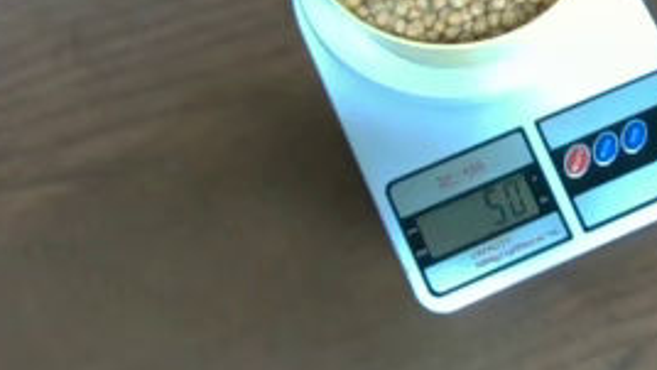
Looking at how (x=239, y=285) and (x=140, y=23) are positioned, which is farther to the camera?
(x=140, y=23)

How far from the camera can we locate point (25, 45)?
43.5cm

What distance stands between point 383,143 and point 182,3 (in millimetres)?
136

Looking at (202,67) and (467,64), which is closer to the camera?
(467,64)

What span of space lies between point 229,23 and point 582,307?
0.726 ft

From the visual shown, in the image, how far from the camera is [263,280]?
373 millimetres

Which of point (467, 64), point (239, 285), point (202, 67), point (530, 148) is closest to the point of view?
point (467, 64)

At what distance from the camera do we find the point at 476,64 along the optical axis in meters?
0.326

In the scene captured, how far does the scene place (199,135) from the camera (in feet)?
1.319

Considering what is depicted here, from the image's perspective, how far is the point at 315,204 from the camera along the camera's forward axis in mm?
380

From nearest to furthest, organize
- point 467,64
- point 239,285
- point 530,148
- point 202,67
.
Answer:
1. point 467,64
2. point 530,148
3. point 239,285
4. point 202,67

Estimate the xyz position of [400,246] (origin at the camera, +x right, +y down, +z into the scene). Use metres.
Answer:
(0.032, 0.027, 0.347)

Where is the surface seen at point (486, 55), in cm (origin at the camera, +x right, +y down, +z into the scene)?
(6.3, -5.2, 31.6)

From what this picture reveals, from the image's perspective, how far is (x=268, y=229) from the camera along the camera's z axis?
1.249ft

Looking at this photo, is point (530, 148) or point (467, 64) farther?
point (530, 148)

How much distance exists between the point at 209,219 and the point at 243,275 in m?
0.032

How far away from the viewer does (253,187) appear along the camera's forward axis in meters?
0.389

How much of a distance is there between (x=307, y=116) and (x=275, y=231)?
58 mm

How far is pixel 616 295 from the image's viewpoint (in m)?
0.339

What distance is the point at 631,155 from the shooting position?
0.340 m

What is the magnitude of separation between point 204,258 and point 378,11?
5.38 inches

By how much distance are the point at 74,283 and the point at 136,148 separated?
6.8 centimetres

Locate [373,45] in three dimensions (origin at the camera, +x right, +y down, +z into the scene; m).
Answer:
(0.020, -0.057, 0.336)
